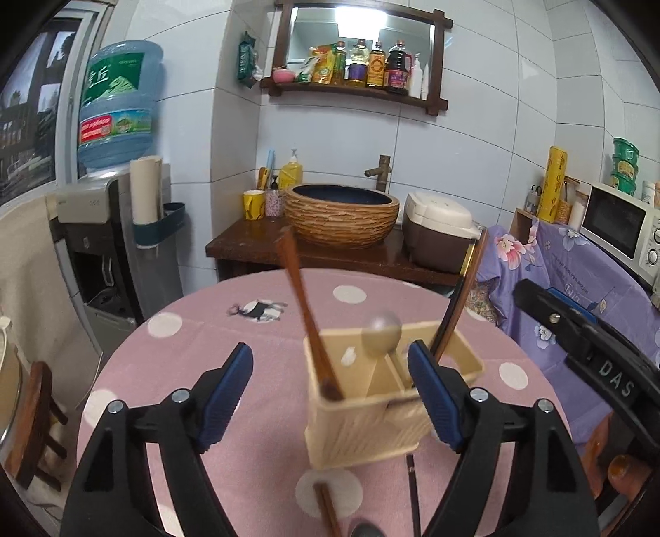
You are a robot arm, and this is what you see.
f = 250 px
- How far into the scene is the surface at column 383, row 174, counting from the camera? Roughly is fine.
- 91 cm
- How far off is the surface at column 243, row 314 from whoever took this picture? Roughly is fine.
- 44 cm
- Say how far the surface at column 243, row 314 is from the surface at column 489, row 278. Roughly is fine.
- 66 cm
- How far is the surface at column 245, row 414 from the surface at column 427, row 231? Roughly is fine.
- 58 cm
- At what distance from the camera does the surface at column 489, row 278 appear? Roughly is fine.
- 64 cm
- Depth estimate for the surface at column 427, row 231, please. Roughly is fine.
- 62 cm
